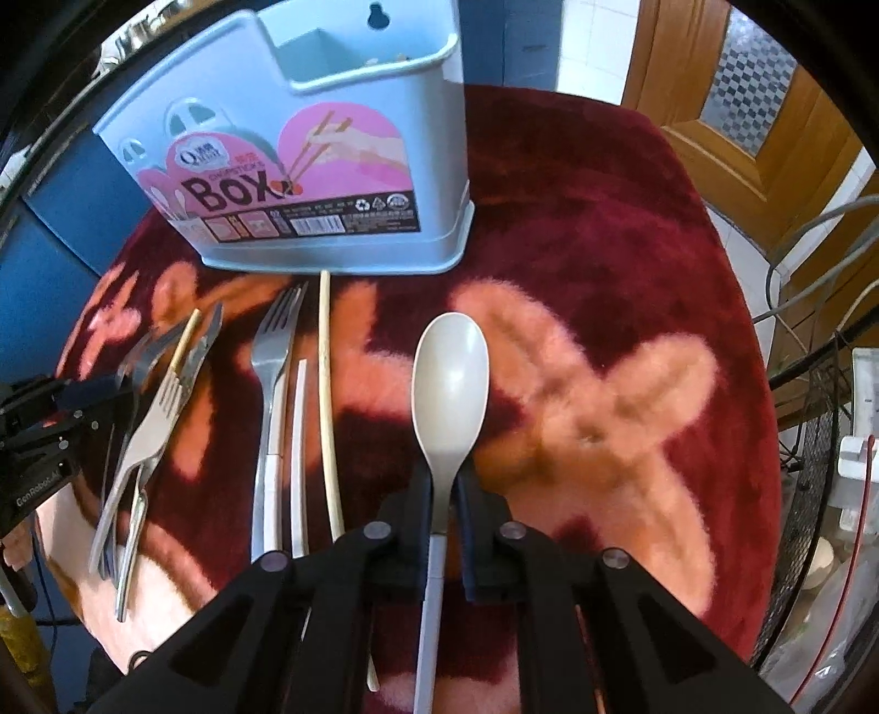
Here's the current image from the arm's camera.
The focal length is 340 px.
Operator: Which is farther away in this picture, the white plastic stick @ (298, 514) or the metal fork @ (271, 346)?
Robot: metal fork
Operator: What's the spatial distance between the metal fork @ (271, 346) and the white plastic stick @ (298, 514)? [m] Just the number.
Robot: 0.076
